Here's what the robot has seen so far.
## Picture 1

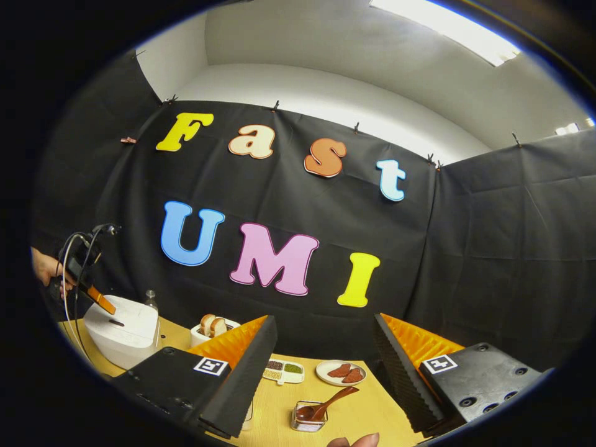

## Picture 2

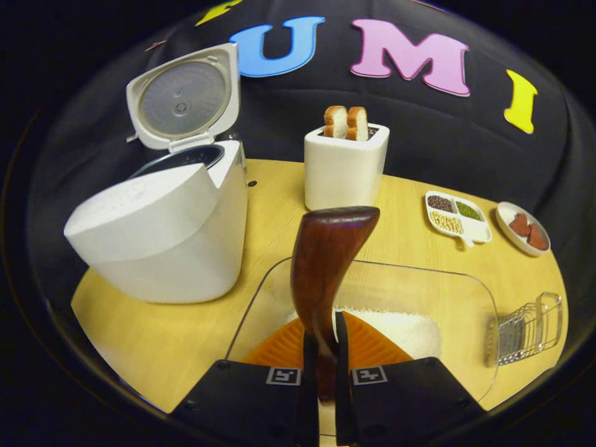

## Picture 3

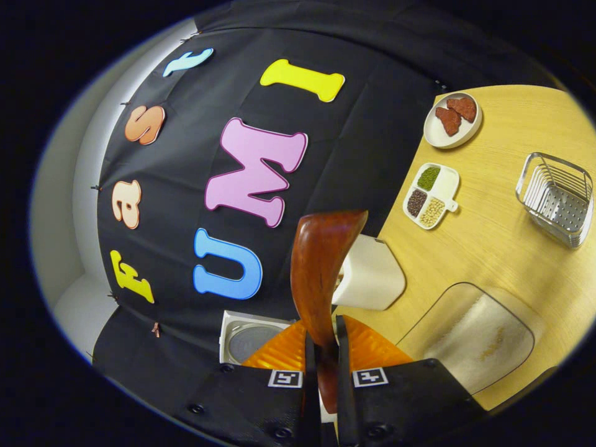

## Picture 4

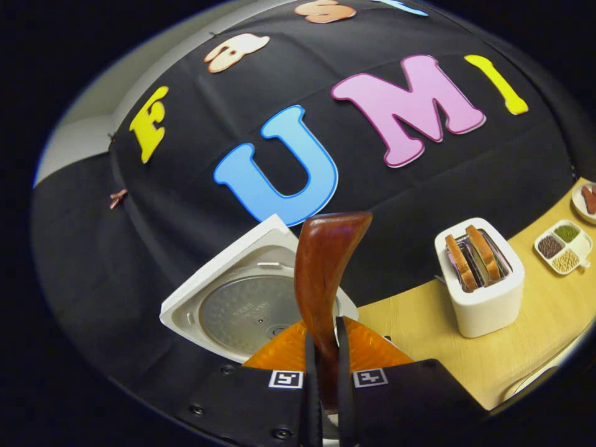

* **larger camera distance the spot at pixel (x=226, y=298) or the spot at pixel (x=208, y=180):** The spot at pixel (x=208, y=180).
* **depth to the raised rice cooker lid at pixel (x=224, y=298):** 20.4 centimetres.
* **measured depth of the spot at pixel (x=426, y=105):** 33.0 centimetres.
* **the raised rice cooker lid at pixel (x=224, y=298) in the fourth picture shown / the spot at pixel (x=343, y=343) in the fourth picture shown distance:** 16.0 centimetres.
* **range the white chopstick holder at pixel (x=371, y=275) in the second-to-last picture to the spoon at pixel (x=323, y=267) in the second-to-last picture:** 32.5 centimetres.
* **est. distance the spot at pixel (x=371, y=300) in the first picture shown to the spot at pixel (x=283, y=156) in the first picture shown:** 91.9 centimetres.
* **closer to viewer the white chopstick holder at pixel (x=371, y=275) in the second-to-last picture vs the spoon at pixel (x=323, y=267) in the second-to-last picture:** The spoon.
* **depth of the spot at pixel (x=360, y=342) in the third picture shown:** 9.0 centimetres.
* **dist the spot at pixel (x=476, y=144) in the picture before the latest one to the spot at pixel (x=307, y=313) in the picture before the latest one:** 46.2 centimetres.
